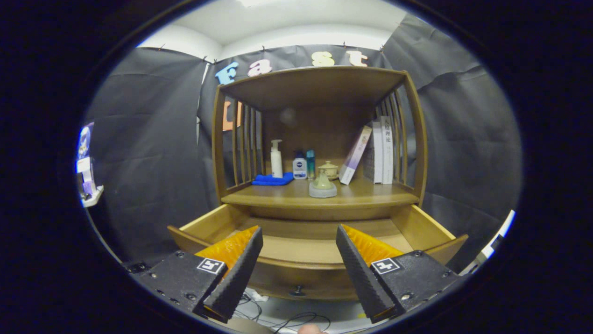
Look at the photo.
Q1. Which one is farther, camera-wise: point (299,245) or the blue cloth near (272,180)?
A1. The blue cloth near (272,180)

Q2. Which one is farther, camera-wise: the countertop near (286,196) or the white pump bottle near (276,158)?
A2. The white pump bottle

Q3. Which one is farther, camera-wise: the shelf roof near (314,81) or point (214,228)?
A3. The shelf roof near (314,81)

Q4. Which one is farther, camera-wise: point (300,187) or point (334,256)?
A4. Point (300,187)

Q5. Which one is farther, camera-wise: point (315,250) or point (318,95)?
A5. Point (318,95)

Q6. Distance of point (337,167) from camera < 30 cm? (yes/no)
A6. No

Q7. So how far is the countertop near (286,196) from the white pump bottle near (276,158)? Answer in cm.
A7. 26.4 cm

